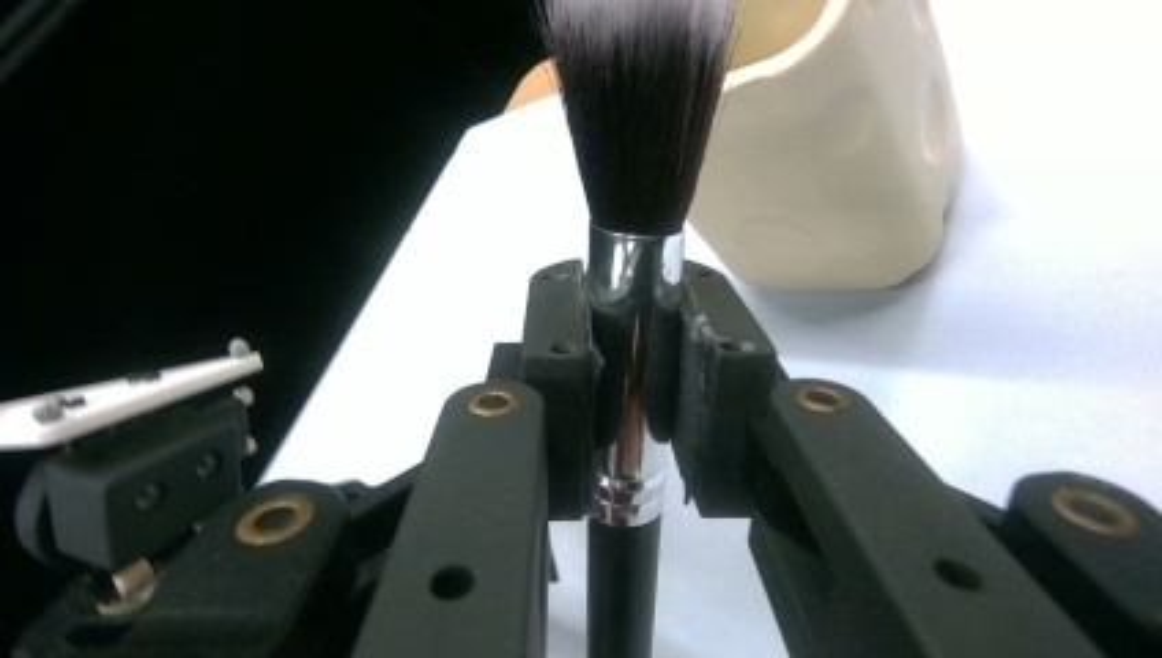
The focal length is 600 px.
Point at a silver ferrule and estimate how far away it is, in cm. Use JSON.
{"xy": [634, 261], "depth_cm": 9.0}
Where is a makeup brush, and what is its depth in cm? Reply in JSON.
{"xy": [639, 50], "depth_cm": 7.5}
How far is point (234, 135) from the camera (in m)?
0.993
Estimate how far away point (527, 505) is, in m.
0.058
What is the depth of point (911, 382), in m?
0.196
